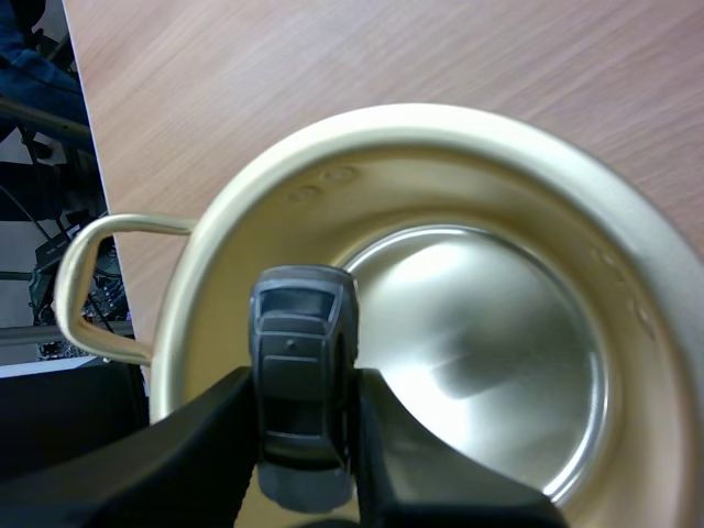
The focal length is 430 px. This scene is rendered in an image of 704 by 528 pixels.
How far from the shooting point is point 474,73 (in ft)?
0.555

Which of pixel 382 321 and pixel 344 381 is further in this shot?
pixel 382 321

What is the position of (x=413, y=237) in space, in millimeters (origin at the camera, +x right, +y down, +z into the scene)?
(24, -13, 174)

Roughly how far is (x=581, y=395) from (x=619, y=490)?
32 millimetres

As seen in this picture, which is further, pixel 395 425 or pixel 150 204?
pixel 150 204

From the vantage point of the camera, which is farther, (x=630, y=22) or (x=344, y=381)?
(x=630, y=22)

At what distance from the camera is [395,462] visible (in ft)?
0.210

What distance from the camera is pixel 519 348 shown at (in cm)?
15.5

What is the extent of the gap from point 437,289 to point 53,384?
0.223 metres

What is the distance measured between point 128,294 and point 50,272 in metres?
1.104

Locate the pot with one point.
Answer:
(462, 198)

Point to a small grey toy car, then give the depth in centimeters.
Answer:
[303, 375], 10.2 centimeters

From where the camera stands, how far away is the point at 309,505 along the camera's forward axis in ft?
0.366

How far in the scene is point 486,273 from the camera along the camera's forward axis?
159 millimetres

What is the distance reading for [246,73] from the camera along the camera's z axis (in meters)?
0.227

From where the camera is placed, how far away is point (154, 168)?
10.22 inches

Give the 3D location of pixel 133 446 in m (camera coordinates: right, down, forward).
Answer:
(-0.038, 0.030, 0.072)

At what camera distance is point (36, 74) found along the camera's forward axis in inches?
38.45

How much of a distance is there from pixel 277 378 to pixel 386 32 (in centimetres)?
16.0
